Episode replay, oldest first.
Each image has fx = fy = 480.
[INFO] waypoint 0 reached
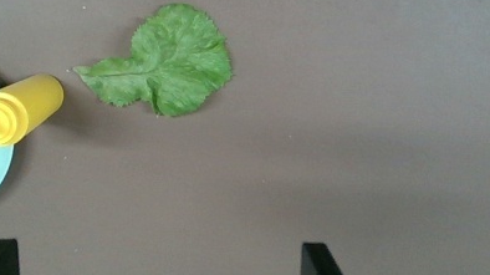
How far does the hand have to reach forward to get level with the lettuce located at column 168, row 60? 15.0 inches.
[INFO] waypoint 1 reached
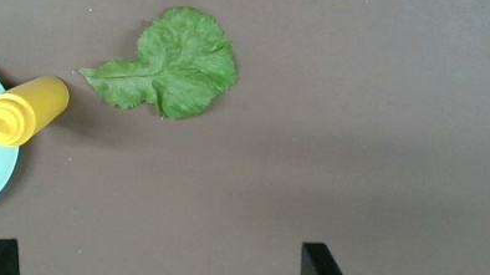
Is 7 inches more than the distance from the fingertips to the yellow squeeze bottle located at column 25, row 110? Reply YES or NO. NO.
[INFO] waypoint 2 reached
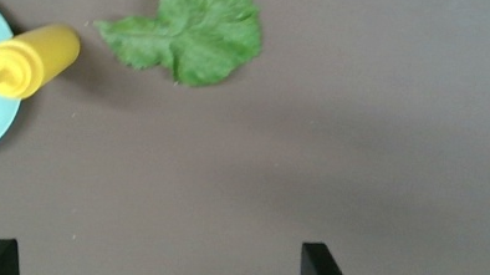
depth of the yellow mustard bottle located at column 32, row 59 15.4 inches.
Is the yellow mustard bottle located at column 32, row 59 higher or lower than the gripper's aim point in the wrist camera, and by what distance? Up 1.9 inches.
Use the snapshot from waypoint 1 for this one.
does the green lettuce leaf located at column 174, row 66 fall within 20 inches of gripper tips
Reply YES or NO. YES.
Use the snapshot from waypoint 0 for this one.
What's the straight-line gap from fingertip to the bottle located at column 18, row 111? 11.8 inches.
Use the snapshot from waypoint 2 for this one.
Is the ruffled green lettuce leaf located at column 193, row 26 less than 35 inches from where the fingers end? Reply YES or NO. YES.
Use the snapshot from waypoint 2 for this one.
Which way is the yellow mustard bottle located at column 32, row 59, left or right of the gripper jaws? Left.
